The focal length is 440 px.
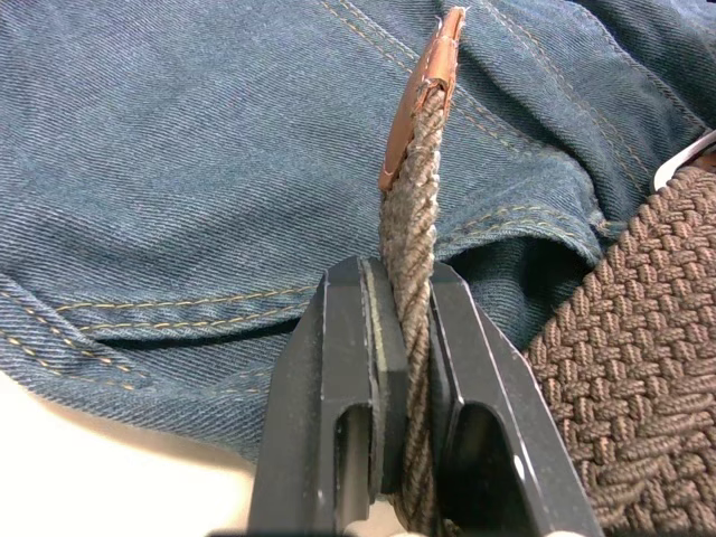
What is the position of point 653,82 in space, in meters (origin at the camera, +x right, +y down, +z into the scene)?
(0.107, -0.067, 0.157)

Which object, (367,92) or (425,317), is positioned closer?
(425,317)

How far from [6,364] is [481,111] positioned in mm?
151

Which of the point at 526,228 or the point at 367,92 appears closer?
the point at 526,228

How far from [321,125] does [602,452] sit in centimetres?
11.4

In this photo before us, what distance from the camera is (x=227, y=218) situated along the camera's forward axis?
0.383ft

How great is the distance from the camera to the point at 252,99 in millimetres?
143

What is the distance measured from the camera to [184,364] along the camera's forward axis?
10.2cm

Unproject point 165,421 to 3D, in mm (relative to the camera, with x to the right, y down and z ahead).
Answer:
(-41, 32, 92)

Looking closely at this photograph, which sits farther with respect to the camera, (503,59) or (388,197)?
(503,59)

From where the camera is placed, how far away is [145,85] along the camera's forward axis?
0.142 m

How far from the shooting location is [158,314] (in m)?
0.102

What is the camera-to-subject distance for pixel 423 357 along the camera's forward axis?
0.208 ft

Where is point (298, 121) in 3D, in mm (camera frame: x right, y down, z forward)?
(-19, -46, 140)

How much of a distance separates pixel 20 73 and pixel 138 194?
0.069 m

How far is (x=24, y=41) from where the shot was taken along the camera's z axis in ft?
0.471

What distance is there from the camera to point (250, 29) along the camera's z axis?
0.157 meters

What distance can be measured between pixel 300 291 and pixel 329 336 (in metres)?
0.051

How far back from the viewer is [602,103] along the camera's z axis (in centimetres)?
15.5

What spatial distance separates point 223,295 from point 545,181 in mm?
93

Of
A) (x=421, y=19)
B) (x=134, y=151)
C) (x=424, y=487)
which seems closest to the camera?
(x=424, y=487)

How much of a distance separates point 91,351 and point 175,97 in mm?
85

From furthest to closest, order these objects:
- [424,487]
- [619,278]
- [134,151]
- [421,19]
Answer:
1. [421,19]
2. [134,151]
3. [619,278]
4. [424,487]
